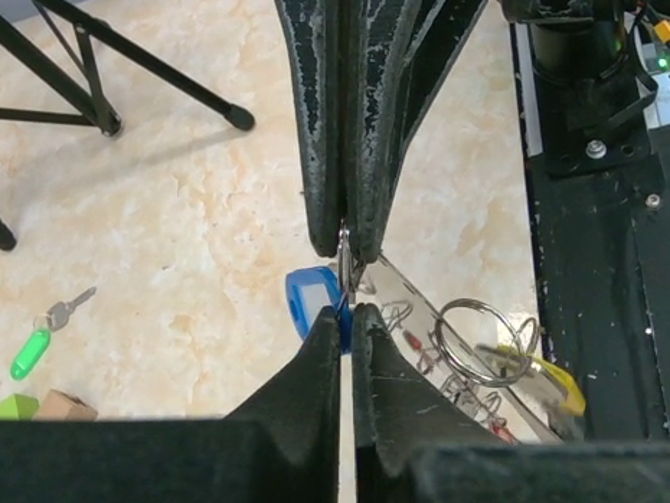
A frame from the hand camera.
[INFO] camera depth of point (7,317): 58.2 centimetres
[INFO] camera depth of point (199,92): 52.9 centimetres
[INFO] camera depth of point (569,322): 39.4 centimetres
